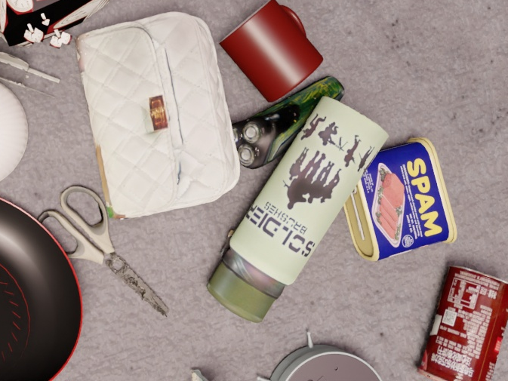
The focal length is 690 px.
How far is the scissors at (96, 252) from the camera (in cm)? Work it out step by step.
Edges: (63, 189), (167, 315)
Physical size across the line of sight ~ 16.6 cm
Size in the image = sqrt((167 - 63)**2 + (315 - 189)**2) = 163 px
Distance = focal length * physical size / size in the image = 690 * 16.6 / 163 = 70.3 cm
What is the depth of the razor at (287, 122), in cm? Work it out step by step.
Edges: (236, 148), (344, 93)
Physical size across the line of sight ~ 12.6 cm
Size in the image = sqrt((344 - 236)**2 + (148 - 93)**2) = 121 px
Distance = focal length * physical size / size in the image = 690 * 12.6 / 121 = 71.9 cm
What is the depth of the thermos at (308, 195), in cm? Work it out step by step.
Edges: (360, 112), (228, 309)
Physical size across the line of sight ~ 23.8 cm
Size in the image = sqrt((360 - 228)**2 + (309 - 112)**2) = 237 px
Distance = focal length * physical size / size in the image = 690 * 23.8 / 237 = 69.3 cm
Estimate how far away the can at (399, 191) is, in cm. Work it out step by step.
Edges: (381, 149), (407, 251)
Physical size across the line of sight ~ 11.2 cm
Size in the image = sqrt((407 - 381)**2 + (251 - 149)**2) = 105 px
Distance = focal length * physical size / size in the image = 690 * 11.2 / 105 = 73.6 cm
